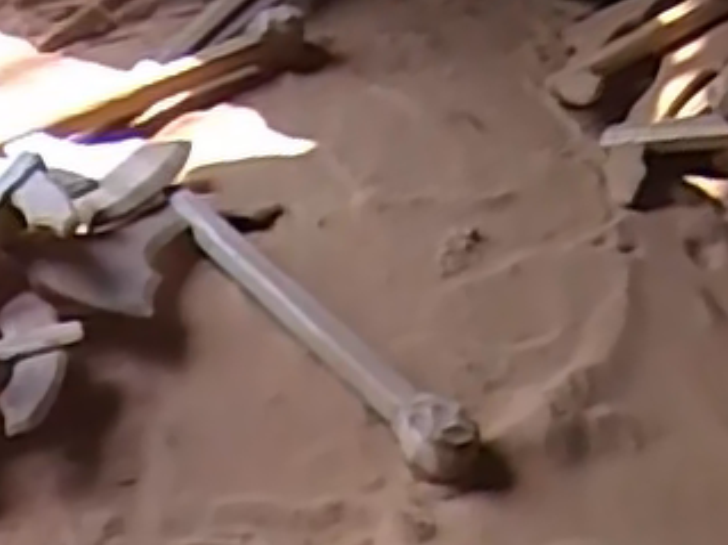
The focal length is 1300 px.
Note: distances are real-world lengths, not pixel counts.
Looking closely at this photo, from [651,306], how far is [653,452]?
0.500ft

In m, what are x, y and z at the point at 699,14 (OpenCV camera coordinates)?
(0.313, -0.240, 1.196)

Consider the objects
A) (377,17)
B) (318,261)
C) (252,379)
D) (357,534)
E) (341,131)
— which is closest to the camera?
(357,534)

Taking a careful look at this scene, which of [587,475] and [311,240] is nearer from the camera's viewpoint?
[587,475]

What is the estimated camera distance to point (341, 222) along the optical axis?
114.2 centimetres

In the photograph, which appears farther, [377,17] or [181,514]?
[377,17]

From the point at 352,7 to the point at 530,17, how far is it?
19.8 centimetres

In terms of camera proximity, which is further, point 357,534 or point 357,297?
point 357,297

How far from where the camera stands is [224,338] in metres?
1.039

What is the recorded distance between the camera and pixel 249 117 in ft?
4.144

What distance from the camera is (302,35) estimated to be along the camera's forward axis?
4.466ft

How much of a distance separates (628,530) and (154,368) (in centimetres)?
38.3

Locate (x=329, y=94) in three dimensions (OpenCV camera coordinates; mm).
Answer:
(-35, -182, 1327)

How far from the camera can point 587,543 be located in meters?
0.882

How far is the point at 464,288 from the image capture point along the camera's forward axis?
3.552ft

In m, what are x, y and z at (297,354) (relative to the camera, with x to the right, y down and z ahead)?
(-0.052, 0.064, 1.022)

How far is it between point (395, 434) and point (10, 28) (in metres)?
0.723

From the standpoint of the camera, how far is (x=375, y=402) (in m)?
0.976

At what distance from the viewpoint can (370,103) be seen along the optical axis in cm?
132.6

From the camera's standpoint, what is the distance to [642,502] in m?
0.912

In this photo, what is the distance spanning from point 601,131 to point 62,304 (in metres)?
0.527

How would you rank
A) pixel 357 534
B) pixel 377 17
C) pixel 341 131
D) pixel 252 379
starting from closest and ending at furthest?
pixel 357 534
pixel 252 379
pixel 341 131
pixel 377 17

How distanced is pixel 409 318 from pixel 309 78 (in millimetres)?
396
